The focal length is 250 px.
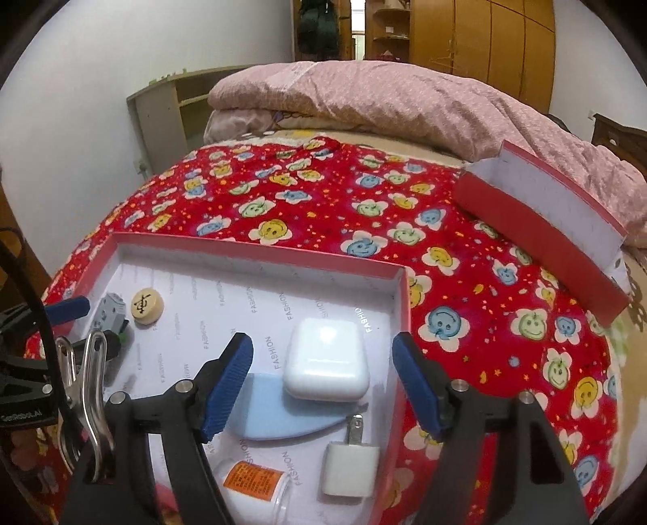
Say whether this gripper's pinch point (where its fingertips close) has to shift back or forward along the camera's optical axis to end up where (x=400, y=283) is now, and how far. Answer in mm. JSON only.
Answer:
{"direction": "forward", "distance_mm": 22}

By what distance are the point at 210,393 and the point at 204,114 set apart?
61.77 inches

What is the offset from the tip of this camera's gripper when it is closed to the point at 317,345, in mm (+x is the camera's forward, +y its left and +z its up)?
(1, 4, -3)

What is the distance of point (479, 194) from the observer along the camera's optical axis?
24.3 centimetres

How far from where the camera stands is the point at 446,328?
6.31 inches

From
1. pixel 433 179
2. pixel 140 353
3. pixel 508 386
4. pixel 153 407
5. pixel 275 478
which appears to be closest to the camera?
pixel 153 407

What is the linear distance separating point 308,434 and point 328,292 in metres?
0.10

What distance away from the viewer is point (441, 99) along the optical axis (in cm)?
43.9

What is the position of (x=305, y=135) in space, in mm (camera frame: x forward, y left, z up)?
(520, 43, 320)

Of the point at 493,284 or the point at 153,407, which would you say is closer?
the point at 153,407

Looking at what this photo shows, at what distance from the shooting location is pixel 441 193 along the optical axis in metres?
0.29

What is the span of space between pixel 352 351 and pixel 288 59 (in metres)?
3.44

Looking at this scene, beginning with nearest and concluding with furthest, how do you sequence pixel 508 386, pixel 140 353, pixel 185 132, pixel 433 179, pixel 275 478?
pixel 275 478
pixel 508 386
pixel 140 353
pixel 433 179
pixel 185 132

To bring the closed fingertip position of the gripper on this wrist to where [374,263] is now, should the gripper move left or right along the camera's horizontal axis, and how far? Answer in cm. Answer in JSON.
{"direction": "right", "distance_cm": 3.0}

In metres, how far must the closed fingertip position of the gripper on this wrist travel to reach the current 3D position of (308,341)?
0.01

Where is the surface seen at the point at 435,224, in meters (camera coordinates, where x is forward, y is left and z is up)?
(0.252, -0.124, 0.052)

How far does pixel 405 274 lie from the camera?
0.474ft

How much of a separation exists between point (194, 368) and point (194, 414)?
9.5 centimetres

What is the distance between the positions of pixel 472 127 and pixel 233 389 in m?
0.63

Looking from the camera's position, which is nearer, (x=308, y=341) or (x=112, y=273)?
(x=308, y=341)

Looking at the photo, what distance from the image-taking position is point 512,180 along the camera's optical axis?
0.30 metres

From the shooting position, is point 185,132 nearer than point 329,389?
No

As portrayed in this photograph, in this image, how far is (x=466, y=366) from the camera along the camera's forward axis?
0.14 metres

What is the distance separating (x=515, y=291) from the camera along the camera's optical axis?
0.585ft

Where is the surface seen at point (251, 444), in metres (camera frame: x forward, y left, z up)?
(0.115, 0.042, -0.102)

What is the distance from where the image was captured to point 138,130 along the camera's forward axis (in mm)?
958

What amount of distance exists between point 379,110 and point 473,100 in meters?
0.26
